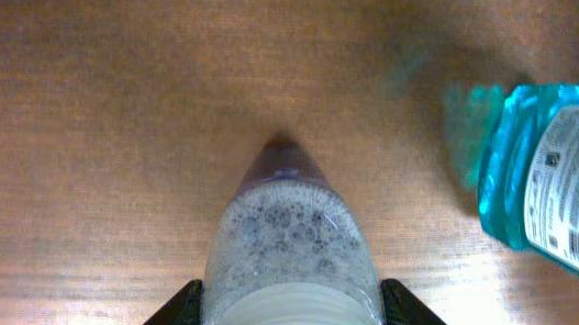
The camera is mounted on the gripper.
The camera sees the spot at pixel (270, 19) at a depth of 17.6 cm.
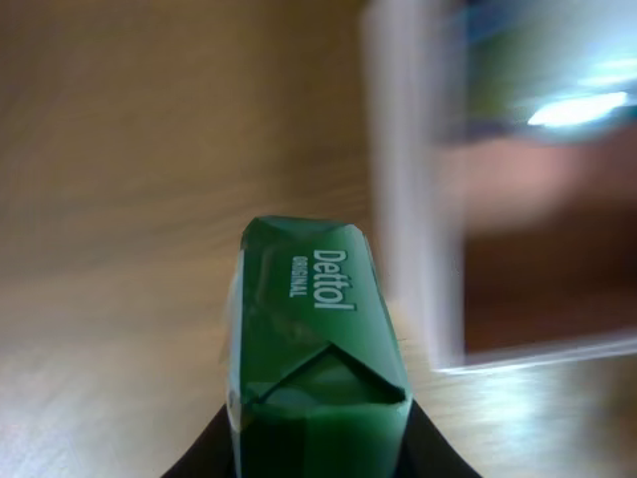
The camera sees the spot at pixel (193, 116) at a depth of 24.5 cm.
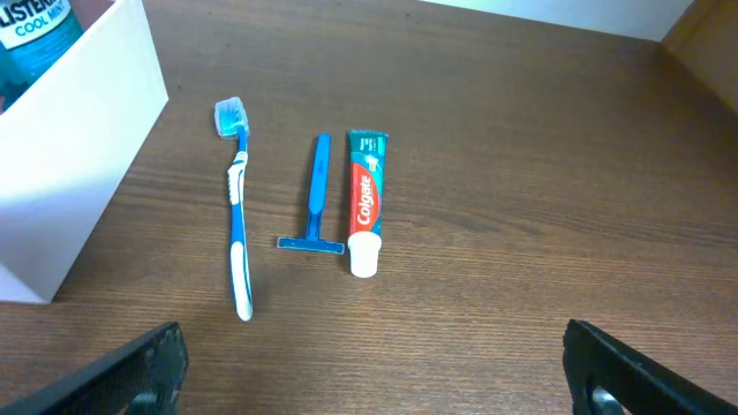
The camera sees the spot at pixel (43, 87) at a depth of 17.7 cm.
